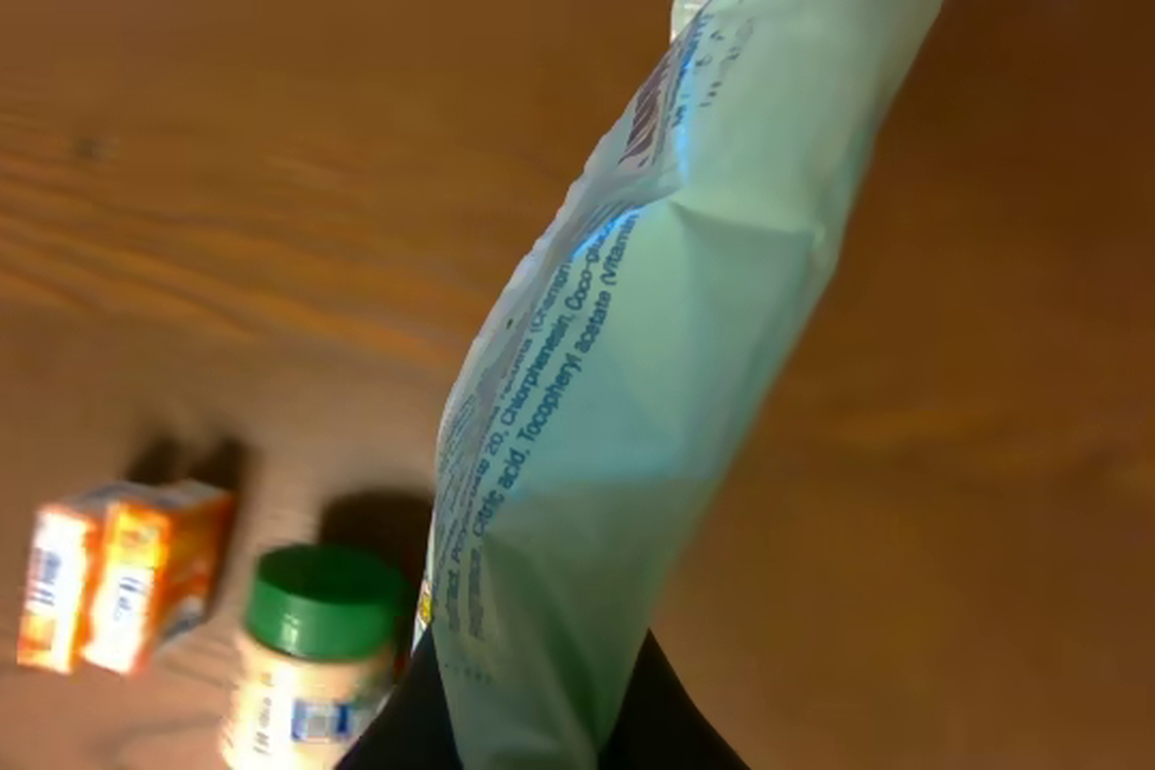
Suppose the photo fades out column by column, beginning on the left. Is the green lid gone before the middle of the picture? Yes.
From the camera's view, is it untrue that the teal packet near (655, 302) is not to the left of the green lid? No.
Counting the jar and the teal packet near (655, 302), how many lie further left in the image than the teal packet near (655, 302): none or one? One.
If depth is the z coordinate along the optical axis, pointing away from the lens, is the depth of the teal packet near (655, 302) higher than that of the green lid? No.
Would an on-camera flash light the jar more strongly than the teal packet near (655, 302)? No.
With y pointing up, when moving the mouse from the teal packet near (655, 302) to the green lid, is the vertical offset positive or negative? Negative.
